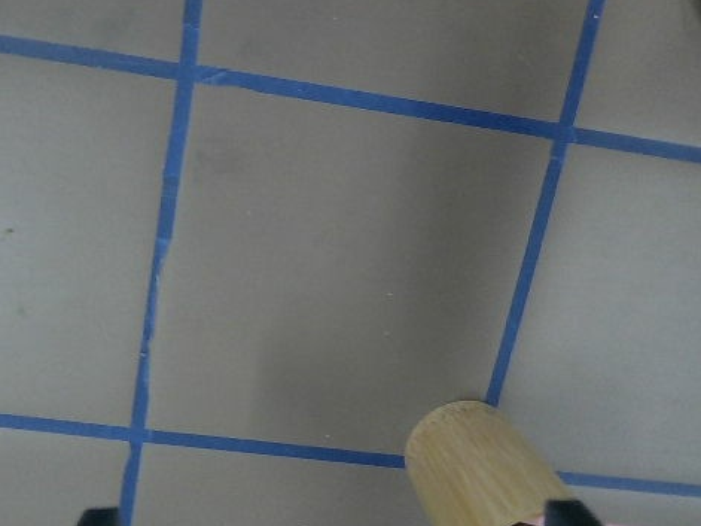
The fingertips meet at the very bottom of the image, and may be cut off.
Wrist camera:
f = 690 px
From the end effector fingertips to the bamboo cylinder at (479, 480) it is 26.5 cm.
